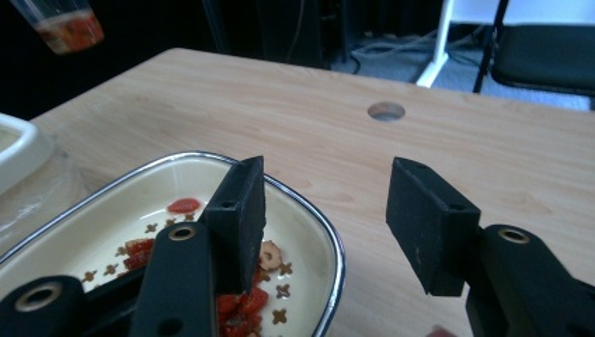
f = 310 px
Depth-wise, the surface at [58, 256] or the surface at [286, 18]: which comes first? Reply in plain English. Between the surface at [58, 256] and the surface at [286, 18], the one closer to the camera is the surface at [58, 256].
The surface at [434, 323] and the surface at [281, 142]: which of them is farther from the lens? Reply in plain English. In terms of distance to the camera, between the surface at [434, 323] and the surface at [281, 142] the larger belongs to the surface at [281, 142].
In this image, is the surface at [390, 66] over 3800 mm away from the camera? Write 1 for yes and 0 for no. 0
Distance of the surface at [82, 187] from the lens? Report lengths in millimeters. Roughly is fine. Reply in plain English. Measured from the camera, the surface at [82, 187] is 227 mm away.
If I'm looking through this camera, how far away is the surface at [350, 295]? Report lengths in millimeters. Roughly is fine. Reply in plain English. The picture puts the surface at [350, 295] at a depth of 237 mm.
How much distance lies between the surface at [58, 256] and the surface at [281, 142], point to point? Report lengths in millimeters. Roughly is fine. Reply in plain English. The segment joining the surface at [58, 256] and the surface at [281, 142] has a length of 271 mm.
Now find how far the surface at [82, 187] is from the surface at [434, 323]. Report lengths in millimeters. Roughly is fine. Reply in plain English. The estimated distance from the surface at [82, 187] to the surface at [434, 323] is 275 mm.
